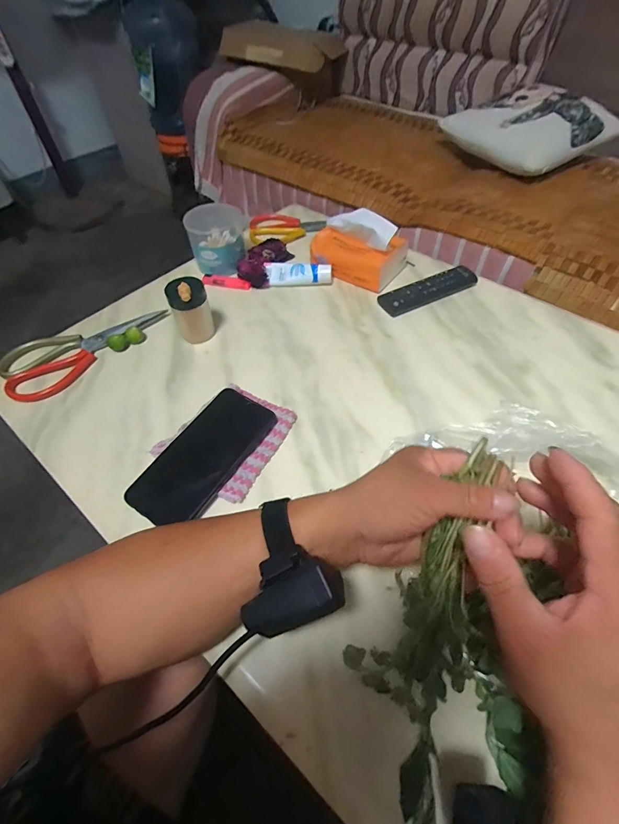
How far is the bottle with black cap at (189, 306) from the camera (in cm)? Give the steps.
Opposite edges: (180, 277), (203, 343)
Actual size across the view ≈ 9.6 cm
Apparent size = √((203 - 180)² + (343 - 277)²) = 70 px
Focal length ≈ 370 px
Distance = focal length · actual size / apparent size = 370 · 9.6 / 70 = 50.7 cm
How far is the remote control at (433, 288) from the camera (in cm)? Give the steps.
Opposite edges: (382, 308), (474, 273)
Actual size across the view ≈ 15.5 cm
Apparent size = √((474 - 382)² + (308 - 273)²) = 98 px
Distance = focal length · actual size / apparent size = 370 · 15.5 / 98 = 58.5 cm
